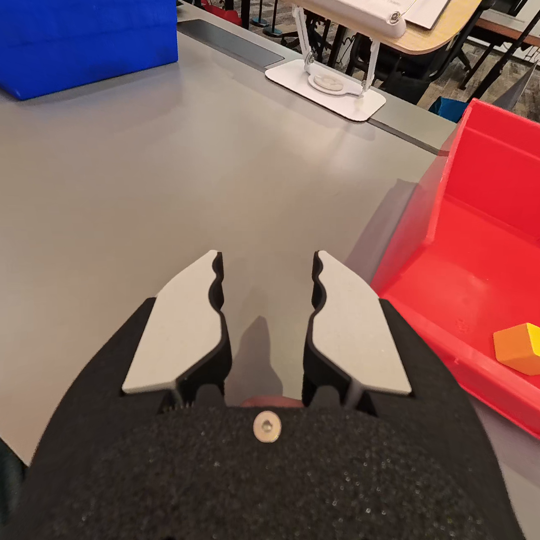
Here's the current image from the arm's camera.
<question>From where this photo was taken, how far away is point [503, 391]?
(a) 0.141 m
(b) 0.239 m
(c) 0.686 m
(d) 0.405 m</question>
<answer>a</answer>
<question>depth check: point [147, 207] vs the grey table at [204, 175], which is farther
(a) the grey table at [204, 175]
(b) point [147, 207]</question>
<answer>a</answer>
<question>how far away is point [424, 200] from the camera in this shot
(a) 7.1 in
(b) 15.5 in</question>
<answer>a</answer>
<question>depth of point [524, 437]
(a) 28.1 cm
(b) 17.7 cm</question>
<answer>b</answer>
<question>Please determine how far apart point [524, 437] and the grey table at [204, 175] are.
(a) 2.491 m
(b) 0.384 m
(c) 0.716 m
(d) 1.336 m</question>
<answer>b</answer>
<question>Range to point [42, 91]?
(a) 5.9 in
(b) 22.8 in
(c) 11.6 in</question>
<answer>c</answer>
